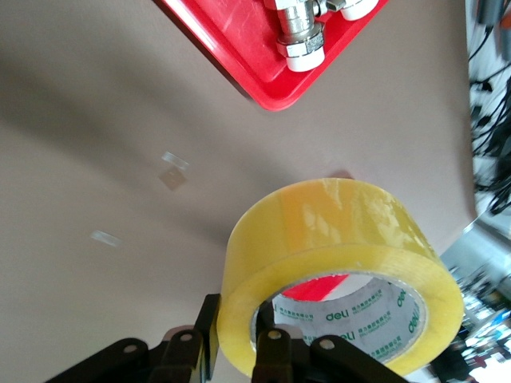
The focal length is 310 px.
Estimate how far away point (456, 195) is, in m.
0.847
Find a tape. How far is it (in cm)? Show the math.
Position in the image: (314, 229)
Opposite edges: (223, 277), (450, 276)
Size in pixels = sqrt((450 - 223)^2 + (277 - 276)^2) = 227 px
Real size: about 9.5 cm
Distance from the camera = focal length * real size / size in pixels = 310 * 9.5 / 227 = 13.0 cm
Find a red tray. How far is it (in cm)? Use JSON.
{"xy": [238, 31], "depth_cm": 30.6}
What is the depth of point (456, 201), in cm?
87.6
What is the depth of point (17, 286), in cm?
36.1
